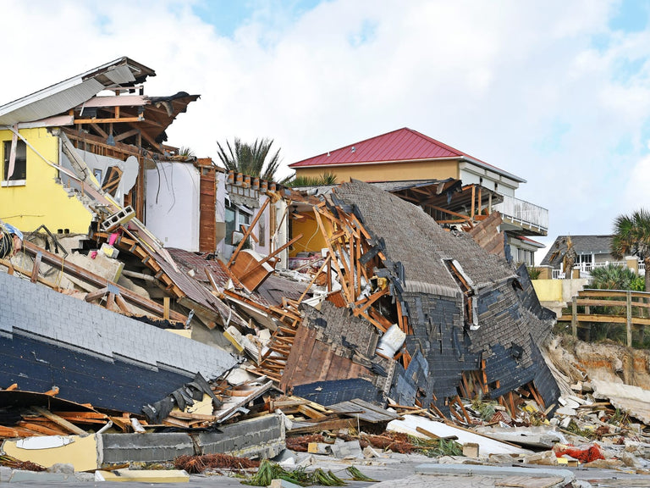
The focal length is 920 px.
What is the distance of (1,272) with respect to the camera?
40.8 ft

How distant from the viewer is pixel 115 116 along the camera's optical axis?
2216cm

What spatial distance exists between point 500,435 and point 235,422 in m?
5.38

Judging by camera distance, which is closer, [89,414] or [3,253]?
[89,414]

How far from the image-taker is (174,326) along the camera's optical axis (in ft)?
52.2

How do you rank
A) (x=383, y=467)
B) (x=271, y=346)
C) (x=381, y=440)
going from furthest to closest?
(x=271, y=346)
(x=381, y=440)
(x=383, y=467)

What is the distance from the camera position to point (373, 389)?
1672 centimetres

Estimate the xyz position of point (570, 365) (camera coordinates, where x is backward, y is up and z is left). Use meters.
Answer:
(-25.91, -3.41, -6.89)

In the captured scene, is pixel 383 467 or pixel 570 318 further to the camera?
pixel 570 318

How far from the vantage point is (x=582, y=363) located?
27.5m

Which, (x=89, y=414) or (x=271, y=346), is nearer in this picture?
(x=89, y=414)

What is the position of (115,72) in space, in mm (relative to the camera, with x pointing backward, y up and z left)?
(-21594, 4006, 4896)

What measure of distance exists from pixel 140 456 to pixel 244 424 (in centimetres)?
187

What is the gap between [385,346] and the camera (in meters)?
17.5

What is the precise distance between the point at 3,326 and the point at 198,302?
21.2 feet

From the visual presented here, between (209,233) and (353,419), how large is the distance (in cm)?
1119

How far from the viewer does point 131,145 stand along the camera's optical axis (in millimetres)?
22938

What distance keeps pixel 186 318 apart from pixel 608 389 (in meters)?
12.6

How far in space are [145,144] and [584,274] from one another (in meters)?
34.7

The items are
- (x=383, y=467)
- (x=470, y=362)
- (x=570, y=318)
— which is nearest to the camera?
(x=383, y=467)

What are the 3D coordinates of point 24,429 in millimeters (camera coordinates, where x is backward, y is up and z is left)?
(-10969, -2195, 3572)

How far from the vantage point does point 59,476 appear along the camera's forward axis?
30.6ft

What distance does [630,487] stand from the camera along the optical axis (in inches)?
374
